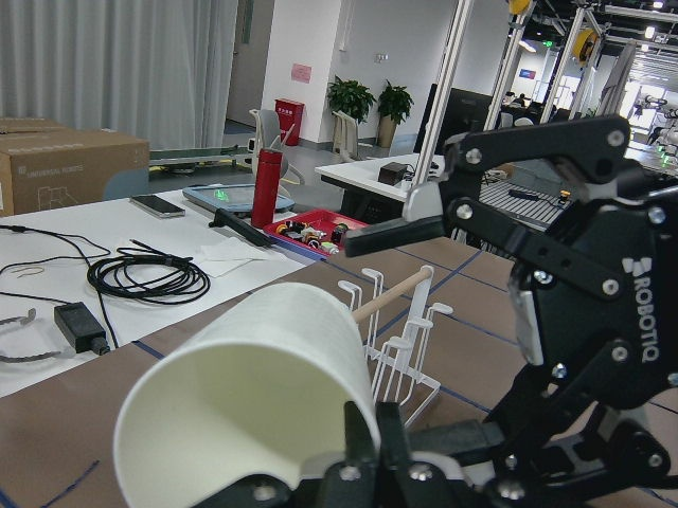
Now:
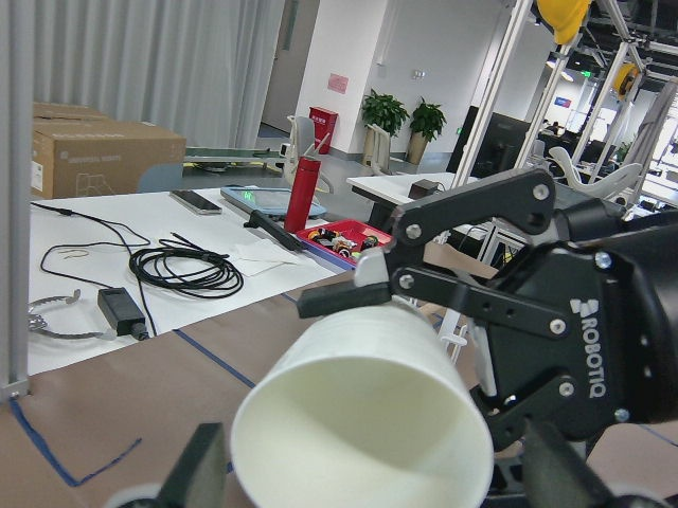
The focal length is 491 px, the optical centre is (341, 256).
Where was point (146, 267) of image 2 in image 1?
[106, 278]
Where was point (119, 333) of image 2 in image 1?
[78, 350]
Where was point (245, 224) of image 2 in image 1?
[210, 224]
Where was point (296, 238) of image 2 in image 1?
[263, 233]
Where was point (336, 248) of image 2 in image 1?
[305, 239]
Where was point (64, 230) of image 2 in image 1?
[17, 247]
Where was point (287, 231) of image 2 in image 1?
[254, 227]
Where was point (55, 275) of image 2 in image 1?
[9, 296]
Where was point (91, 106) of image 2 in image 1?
[48, 117]
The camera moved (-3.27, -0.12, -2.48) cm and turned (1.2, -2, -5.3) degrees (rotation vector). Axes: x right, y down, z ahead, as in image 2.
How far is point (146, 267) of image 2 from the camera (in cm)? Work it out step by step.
Match in image 1: (106, 278)
Lens distortion: small
Without the rotation = (106, 278) rotated by (-1.2, 2, 5.3) degrees = (125, 267)
Disparity in x = 125 − 146 = -21 px
Pixels from centre = 125 − 341 = -216 px
Depth = (focal length × move right − pixels from centre × move ahead) / disparity = (491 × (-3.27) − (-216) × (-2.48)) / (-21) = (-1605.57 − 535.68) / (-21) = -2141.25 / (-21) = 102.0 cm
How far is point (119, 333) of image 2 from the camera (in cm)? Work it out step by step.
Match in image 1: (78, 350)
Lens distortion: small
Without the rotation = (78, 350) rotated by (-1.2, 2, 5.3) degrees = (91, 335)
Disparity in x = 91 − 119 = -28 px
Pixels from centre = 91 − 341 = -250 px
Depth = (focal length × move right − pixels from centre × move ahead) / disparity = (491 × (-3.27) − (-250) × (-2.48)) / (-28) = (-1605.57 − 620) / (-28) = -2225.57 / (-28) = 79.5 cm
